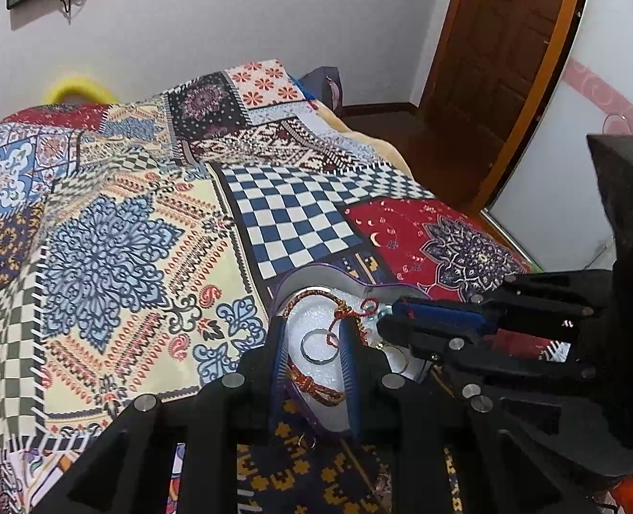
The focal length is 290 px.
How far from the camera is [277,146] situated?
0.442 meters

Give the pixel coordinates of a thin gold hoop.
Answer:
[393, 357]

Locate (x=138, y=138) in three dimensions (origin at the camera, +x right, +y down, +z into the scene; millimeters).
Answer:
(-310, -204, 412)

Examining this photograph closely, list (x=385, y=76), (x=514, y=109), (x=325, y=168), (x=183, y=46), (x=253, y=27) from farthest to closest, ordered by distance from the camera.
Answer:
(x=385, y=76) > (x=514, y=109) > (x=253, y=27) > (x=183, y=46) > (x=325, y=168)

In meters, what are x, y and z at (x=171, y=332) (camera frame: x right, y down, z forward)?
(-0.092, 0.048, 0.165)

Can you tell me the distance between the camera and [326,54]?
1.266 metres

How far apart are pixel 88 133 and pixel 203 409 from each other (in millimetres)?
499

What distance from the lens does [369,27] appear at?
1.232m

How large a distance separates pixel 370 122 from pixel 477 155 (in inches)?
28.39

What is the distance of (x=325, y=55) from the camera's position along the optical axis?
1.271m

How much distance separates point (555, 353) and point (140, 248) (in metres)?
0.334

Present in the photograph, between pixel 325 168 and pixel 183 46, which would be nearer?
pixel 325 168

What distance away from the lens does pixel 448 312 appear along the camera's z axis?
0.448 ft

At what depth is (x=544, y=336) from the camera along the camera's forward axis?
4.38 inches

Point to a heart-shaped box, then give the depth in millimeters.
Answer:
(315,278), 174 millimeters

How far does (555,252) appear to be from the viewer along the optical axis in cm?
86.0

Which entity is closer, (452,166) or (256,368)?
(256,368)

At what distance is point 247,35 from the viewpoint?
0.989 m

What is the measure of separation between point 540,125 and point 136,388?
4.024 feet
